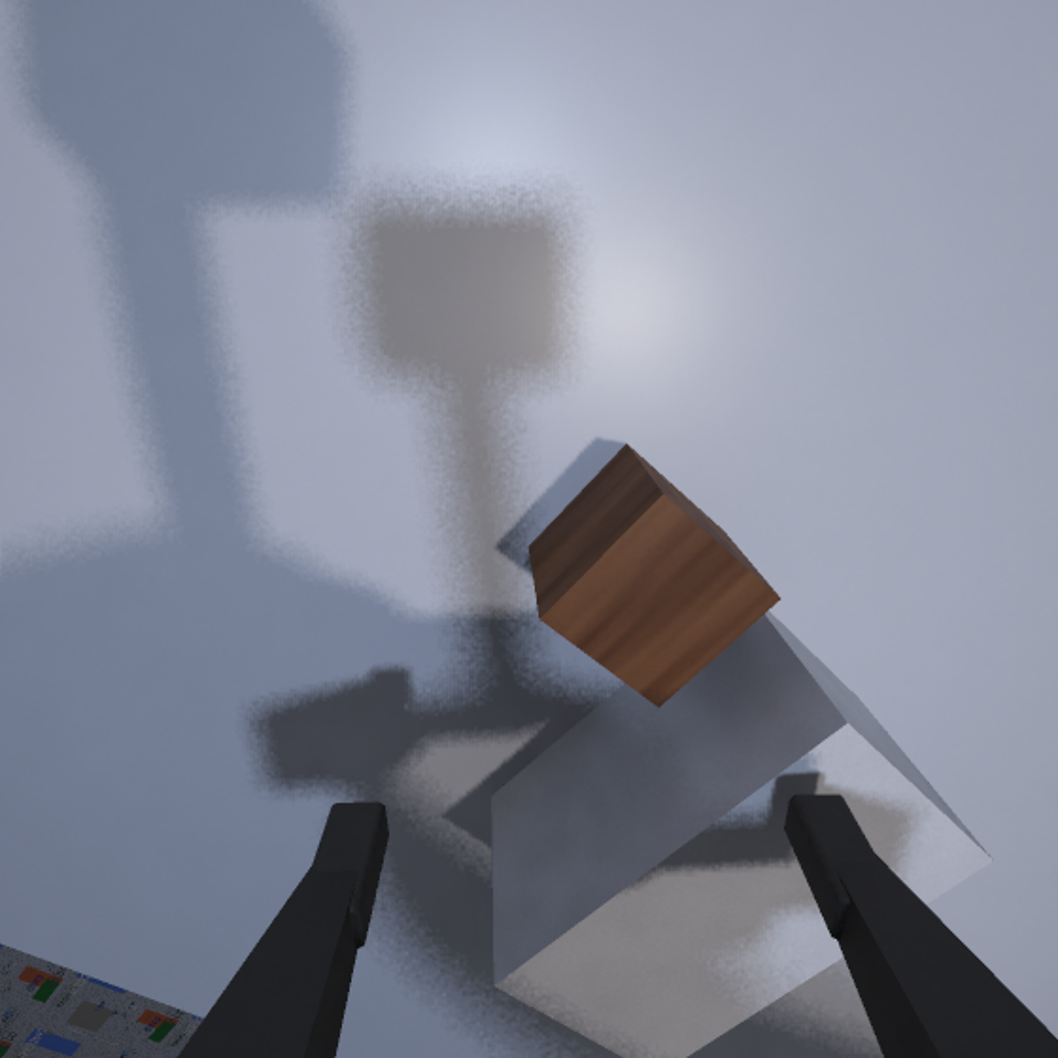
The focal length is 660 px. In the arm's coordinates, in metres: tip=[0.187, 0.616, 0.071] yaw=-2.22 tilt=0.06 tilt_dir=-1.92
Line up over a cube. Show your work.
Cube: pixel (645, 579)
Going straight down, the gripper lands at: (555, 641)
Offset right in the image ~ 0.014 m
Offset up in the image ~ 0.037 m
Image right, in the arm's axes = (cos(yaw), sin(yaw)) = (cos(-2.22), sin(-2.22)) = (-0.605, -0.797)
Image up, in the arm's axes = (-sin(yaw), cos(yaw)) = (0.797, -0.605)
Move = offset right * image right + offset up * image up = 0.014 * (-0.605, -0.797) + 0.037 * (0.797, -0.605) = (0.021, -0.034) m
Goal = tip + move = (0.187, 0.616) + (0.021, -0.034) = (0.208, 0.582) m
Distance to move = sqrt(0.021**2 + (-0.034)**2) = 0.040 m
Lined up before moving (within 0.02 m)? 0.040 >= 0.02, so no
